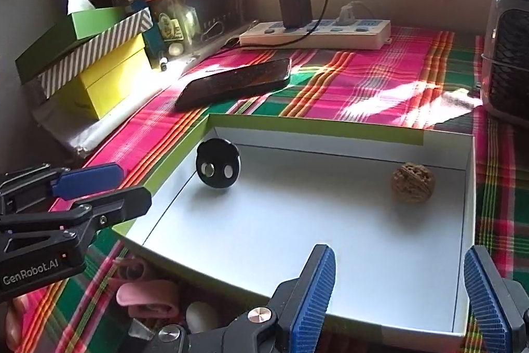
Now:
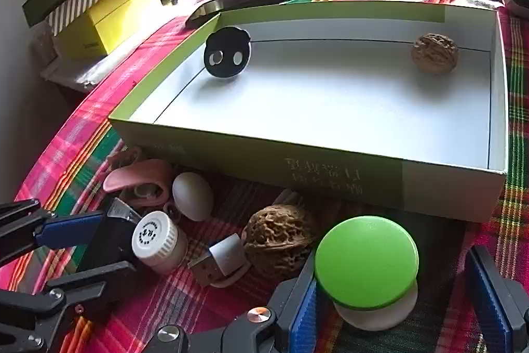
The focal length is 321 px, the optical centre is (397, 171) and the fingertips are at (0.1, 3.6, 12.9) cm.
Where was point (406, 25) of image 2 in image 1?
[387, 146]
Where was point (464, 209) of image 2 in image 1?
[433, 347]
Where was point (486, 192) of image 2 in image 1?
[449, 343]
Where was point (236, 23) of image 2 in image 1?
[225, 130]
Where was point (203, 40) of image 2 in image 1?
[194, 145]
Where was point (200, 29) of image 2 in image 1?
[190, 124]
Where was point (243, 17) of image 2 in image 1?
[231, 123]
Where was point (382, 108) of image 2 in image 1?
[364, 241]
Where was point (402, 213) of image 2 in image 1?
[381, 347]
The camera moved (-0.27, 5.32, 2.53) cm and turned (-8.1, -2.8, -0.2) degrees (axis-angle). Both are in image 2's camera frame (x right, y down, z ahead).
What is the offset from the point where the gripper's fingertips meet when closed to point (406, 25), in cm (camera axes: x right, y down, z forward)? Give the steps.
Same point in image 1: (387, 146)
Lens distortion: too large to triangulate
Estimated depth ~ 21.9 cm
Right of the camera ~ 0.7 cm
Down from the camera ~ -10.8 cm
Offset = (right, down, depth) - fingertips = (0.7, -10.8, 21.9) - (0.1, 3.6, 12.9) = (0.6, -14.4, 9.0) cm
Would the fingertips close on that exact spot? no
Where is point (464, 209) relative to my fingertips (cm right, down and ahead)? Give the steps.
Same point in image 1: (433, 347)
Lens distortion: too large to triangulate
Estimated depth ~ 12.8 cm
Right of the camera = (x - centre x) * depth / focal length = (464 - 397) * 12.8 / 321 = 2.7 cm
Down from the camera = (y - centre y) * depth / focal length = (209 - 171) * 12.8 / 321 = 1.5 cm
Offset = (right, down, depth) - fingertips = (2.7, 1.5, 12.8) - (0.1, 3.6, 12.9) = (2.6, -2.1, -0.1) cm
Would the fingertips close on that exact spot? no
